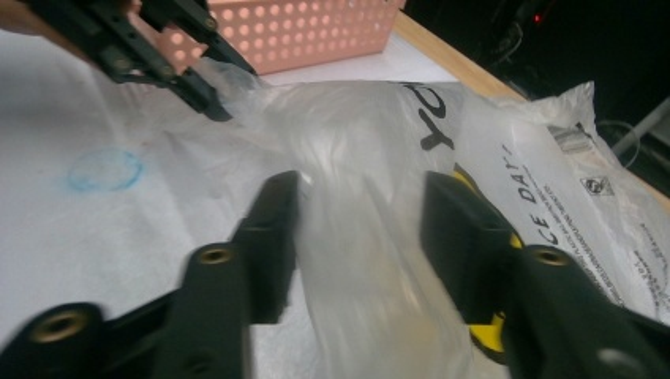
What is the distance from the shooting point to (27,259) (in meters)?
0.205

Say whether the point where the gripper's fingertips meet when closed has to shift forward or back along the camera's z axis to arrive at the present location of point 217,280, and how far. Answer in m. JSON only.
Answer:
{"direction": "back", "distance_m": 0.049}

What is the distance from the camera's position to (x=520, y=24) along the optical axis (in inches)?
64.28

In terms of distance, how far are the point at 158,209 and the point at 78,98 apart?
147 millimetres

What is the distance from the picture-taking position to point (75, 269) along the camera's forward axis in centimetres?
20.7

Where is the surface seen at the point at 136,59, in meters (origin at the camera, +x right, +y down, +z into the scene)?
(-0.115, -0.077, 0.199)

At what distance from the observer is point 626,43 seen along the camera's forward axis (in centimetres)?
134.0

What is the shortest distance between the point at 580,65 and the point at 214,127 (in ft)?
5.955

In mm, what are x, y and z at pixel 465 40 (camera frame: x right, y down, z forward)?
(584, -666, 1511)

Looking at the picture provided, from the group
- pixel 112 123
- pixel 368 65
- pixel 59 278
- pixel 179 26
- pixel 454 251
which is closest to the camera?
pixel 454 251

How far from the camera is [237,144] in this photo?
297 millimetres

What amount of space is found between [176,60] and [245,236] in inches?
11.33

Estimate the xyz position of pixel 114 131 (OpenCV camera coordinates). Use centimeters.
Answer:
(-18.1, -4.8, 28.1)

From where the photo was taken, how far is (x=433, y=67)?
0.442 m

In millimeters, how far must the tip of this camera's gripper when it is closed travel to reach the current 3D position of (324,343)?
115

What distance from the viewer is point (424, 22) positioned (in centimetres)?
141.5

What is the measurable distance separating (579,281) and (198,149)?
27.8 centimetres

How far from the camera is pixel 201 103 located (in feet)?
0.717

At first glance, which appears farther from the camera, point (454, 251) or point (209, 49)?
point (209, 49)

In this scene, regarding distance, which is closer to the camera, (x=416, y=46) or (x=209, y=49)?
(x=209, y=49)

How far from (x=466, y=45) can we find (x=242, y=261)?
172.1 cm

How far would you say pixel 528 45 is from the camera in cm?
174.9

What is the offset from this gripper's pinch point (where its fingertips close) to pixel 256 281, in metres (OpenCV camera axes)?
(-0.026, 0.012, -0.037)

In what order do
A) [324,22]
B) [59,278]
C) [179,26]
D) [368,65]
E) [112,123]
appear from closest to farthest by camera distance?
1. [59,278]
2. [179,26]
3. [112,123]
4. [324,22]
5. [368,65]

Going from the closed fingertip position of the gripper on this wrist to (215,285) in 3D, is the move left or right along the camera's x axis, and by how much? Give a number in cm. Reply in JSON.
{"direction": "left", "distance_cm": 3.1}

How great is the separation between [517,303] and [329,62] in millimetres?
381

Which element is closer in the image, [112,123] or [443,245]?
[443,245]
